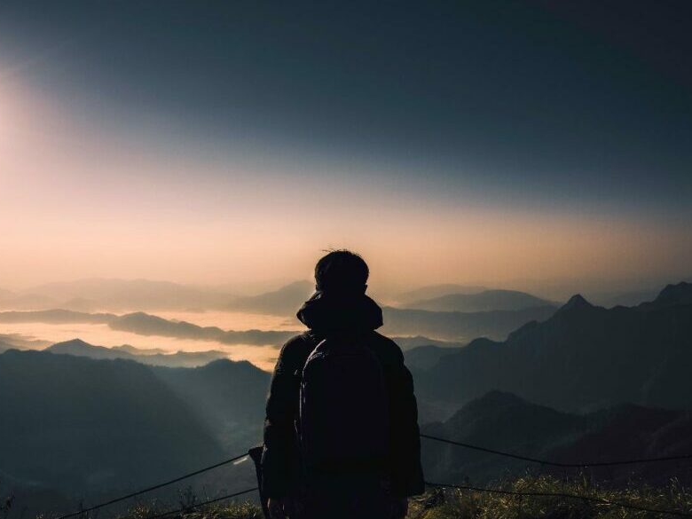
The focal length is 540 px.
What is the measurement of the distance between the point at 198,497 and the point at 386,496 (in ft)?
33.8

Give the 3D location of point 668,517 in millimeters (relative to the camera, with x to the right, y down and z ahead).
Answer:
(4333, 3494, 7311)

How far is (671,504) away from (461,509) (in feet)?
9.60

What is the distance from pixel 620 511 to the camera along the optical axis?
730 centimetres

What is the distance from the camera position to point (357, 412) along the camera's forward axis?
386cm

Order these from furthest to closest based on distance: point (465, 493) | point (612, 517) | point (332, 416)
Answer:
point (465, 493) → point (612, 517) → point (332, 416)

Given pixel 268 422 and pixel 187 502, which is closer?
pixel 268 422

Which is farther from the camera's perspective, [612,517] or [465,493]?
[465,493]

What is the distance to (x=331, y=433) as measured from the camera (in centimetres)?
383

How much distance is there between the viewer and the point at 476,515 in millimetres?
7938

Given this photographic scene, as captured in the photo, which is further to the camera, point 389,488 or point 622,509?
point 622,509

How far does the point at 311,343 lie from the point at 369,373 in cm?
51

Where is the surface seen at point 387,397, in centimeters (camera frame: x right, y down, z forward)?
(30, 101, 392)

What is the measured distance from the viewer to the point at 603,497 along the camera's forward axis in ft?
26.0

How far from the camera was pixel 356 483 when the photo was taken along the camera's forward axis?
386 cm

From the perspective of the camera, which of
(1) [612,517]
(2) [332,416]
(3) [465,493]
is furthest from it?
(3) [465,493]

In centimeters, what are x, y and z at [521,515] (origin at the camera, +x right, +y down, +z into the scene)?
(246, 361, 761)

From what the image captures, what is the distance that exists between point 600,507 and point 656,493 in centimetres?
175

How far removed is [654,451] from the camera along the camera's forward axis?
78.2 metres

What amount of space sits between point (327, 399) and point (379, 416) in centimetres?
40

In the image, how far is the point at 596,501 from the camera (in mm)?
7660

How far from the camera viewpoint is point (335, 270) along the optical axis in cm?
407

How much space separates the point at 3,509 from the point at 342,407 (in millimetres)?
6346
